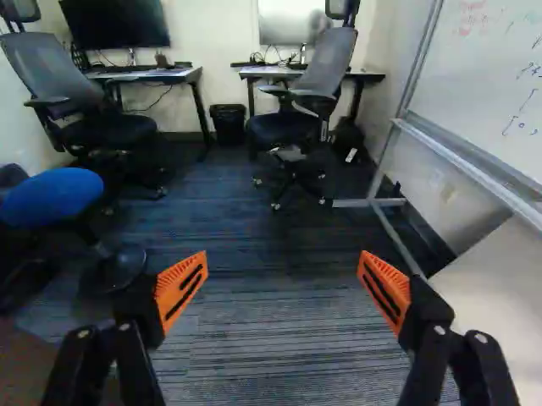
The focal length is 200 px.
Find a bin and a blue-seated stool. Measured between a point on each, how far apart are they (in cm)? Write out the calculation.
Bin: pixel (228, 124), depth: about 215.0 cm
Blue-seated stool: pixel (52, 198), depth: about 69.1 cm
Offset across the image: about 91.3 cm
Depth offset = 215.0 - 69.1 = 145.9 cm
Straight-line distance = sqrt(offset across the image^2 + depth offset^2) = sqrt(91.3^2 + 145.9^2) = 172.1 cm
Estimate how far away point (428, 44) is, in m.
0.83
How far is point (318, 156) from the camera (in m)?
2.15
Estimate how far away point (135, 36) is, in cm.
169.3
